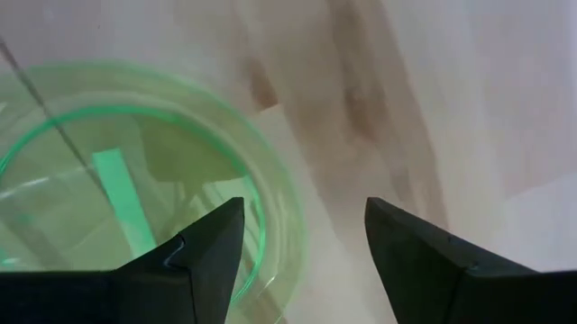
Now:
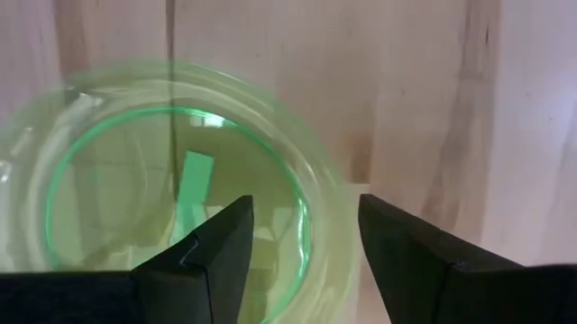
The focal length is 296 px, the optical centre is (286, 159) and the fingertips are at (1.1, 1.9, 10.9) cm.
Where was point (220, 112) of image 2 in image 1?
[101, 104]
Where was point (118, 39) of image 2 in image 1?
out of view
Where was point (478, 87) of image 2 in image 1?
out of view
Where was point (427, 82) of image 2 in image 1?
out of view
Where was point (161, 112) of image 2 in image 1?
[44, 127]
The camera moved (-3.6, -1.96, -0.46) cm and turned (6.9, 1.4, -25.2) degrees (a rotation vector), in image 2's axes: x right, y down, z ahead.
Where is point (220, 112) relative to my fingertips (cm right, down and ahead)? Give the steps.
In image 1: (101, 104)
Lens distortion: small
With the camera's turn undone = (101, 104) rotated by (-6.9, -1.4, 25.2) degrees = (130, 65)
Disparity in x = 130 − 220 = -90 px
Pixels from centre = 130 − 286 = -156 px
Depth = (focal length × move right − pixels from centre × move ahead) ÷ disparity = (296 × (-3.6) − (-156) × (-0.46)) ÷ (-90) = (-1065.6 − 71.76) ÷ (-90) = -1137.36 ÷ (-90) = 12.6 cm
Right of the camera = (x − centre x) × depth ÷ focal length = (220 − 286) × 12.6 ÷ 296 = -2.8 cm
Down from the camera = (y − centre y) × depth ÷ focal length = (112 − 159) × 12.6 ÷ 296 = -2.0 cm
From the fingertips = (right, down, depth) − fingertips = (-2.8, -2.0, 12.6) − (1.1, 1.9, 10.9) = (-3.9, -3.9, 1.7) cm
Would closing now pinch that exact spot? no
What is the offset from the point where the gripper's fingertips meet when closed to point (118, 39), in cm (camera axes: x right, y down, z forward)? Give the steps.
In image 1: out of view, so can't triangulate
Estimated depth ≈ 11.7 cm
Right of the camera ≈ -6.8 cm
Down from the camera ≈ -4.9 cm
From the fingertips = (right, down, depth) − fingertips = (-6.8, -4.9, 11.7) − (1.1, 1.9, 10.9) = (-7.9, -6.8, 0.8) cm
Would closing now pinch that exact spot? no
